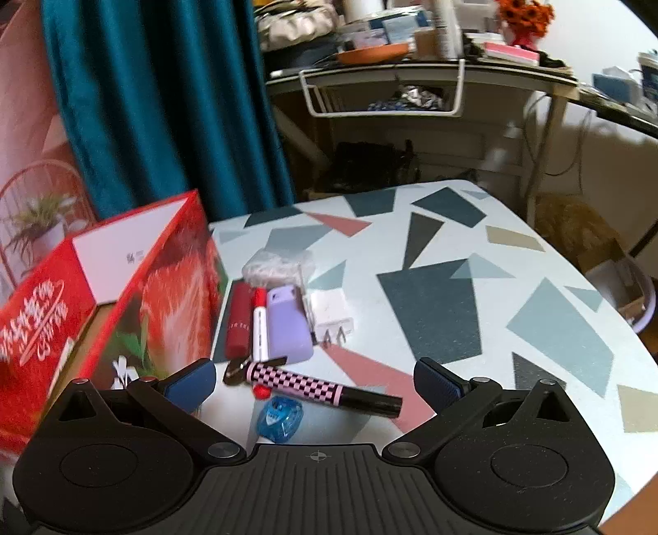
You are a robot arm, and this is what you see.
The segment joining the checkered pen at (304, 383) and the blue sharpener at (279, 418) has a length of 3.4 cm.
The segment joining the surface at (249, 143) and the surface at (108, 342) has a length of 61.8 cm.
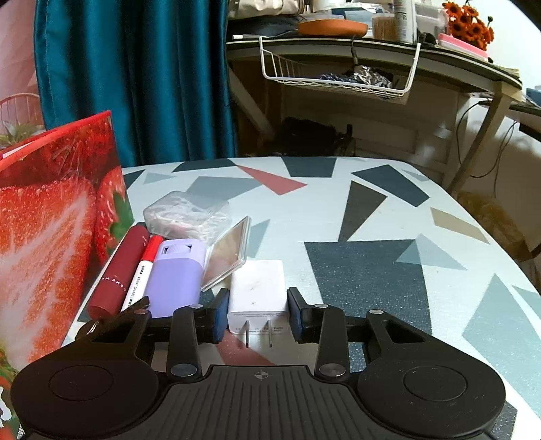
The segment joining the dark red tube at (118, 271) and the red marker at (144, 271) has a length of 2.2 cm.
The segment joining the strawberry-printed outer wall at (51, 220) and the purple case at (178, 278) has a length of 10.5 cm.
